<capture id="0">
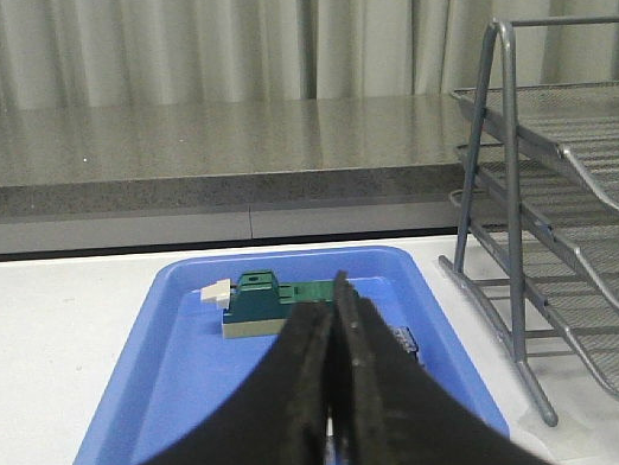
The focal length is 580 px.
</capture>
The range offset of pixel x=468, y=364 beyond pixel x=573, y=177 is 62 mm.
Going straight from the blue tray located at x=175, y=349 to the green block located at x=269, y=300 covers 91 mm.
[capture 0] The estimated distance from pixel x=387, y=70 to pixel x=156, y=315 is 814 mm.
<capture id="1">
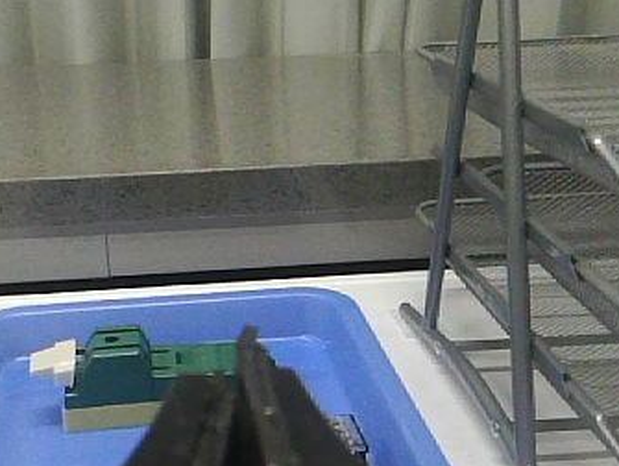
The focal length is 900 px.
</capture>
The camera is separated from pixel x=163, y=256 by 730 mm.
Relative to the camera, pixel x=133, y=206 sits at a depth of 706 mm.
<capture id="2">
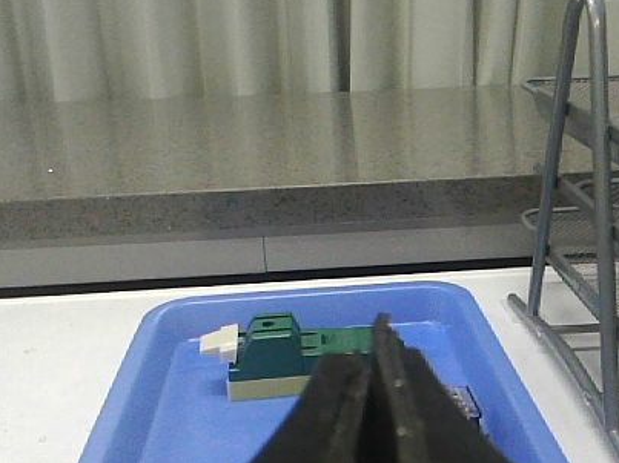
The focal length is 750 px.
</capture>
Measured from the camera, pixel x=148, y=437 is 492 mm away.
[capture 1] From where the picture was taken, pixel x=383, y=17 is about 1211 mm away.
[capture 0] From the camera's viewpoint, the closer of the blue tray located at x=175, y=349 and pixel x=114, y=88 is the blue tray located at x=175, y=349.
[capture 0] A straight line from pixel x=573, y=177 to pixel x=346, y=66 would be 889 mm long.
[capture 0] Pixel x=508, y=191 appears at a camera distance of 434 mm.
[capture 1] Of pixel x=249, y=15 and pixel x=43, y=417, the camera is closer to pixel x=43, y=417.
